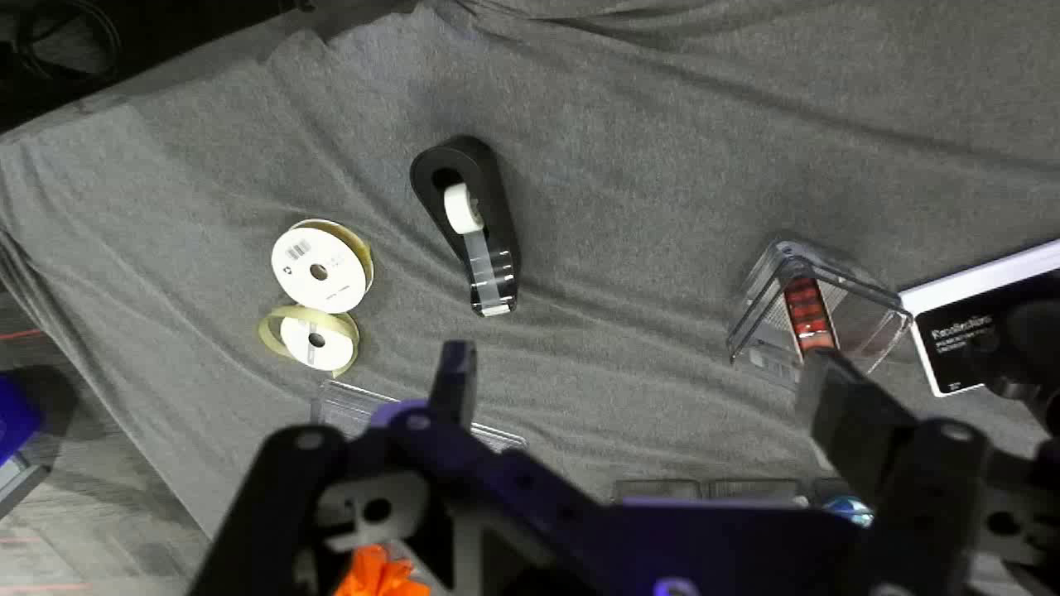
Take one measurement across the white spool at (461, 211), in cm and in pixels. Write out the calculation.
Actual span ≈ 4.2 cm
Endpoints: (453, 185), (469, 233)
Span in the image = √((469 - 453)² + (233 - 185)²) = 51 px
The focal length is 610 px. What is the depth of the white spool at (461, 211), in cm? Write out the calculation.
Depth = focal length × actual span / span in the image = 610 × 4.2 / 51 = 50.2 cm
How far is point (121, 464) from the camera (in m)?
2.071
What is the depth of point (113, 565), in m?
2.463
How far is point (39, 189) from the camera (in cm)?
64.2
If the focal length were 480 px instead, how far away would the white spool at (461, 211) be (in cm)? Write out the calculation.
Depth = focal length × actual span / span in the image = 480 × 4.2 / 51 = 39.5 cm
